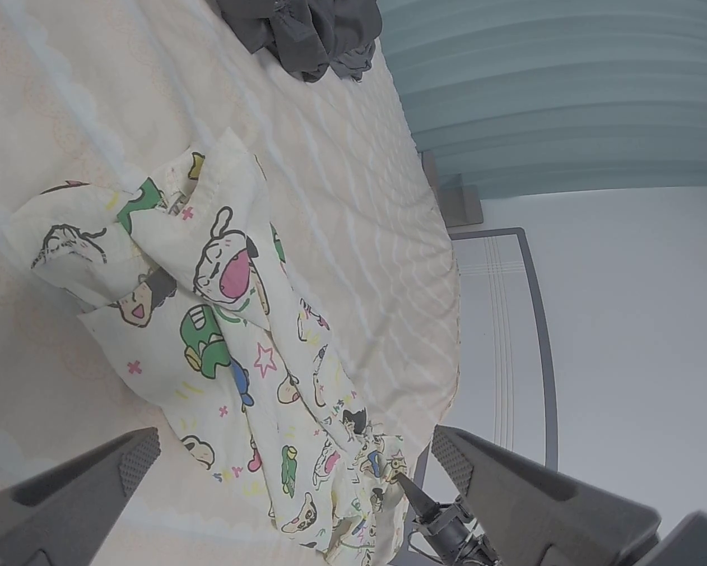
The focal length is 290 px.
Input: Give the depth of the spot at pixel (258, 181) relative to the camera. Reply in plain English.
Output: The range from the camera to the spot at pixel (258, 181) is 14.3 cm.
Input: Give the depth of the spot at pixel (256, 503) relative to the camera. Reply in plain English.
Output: The range from the camera to the spot at pixel (256, 503) is 19.4 cm.
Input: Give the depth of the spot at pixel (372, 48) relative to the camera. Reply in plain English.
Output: The range from the camera to the spot at pixel (372, 48) is 47.5 cm.
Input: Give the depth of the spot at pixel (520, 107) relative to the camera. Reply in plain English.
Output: The range from the camera to the spot at pixel (520, 107) is 123.6 cm.
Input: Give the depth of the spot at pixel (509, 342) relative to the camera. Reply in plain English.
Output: The range from the camera to the spot at pixel (509, 342) is 109.8 cm.
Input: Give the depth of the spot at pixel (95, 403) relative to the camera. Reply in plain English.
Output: The range from the camera to the spot at pixel (95, 403) is 10.2 cm.
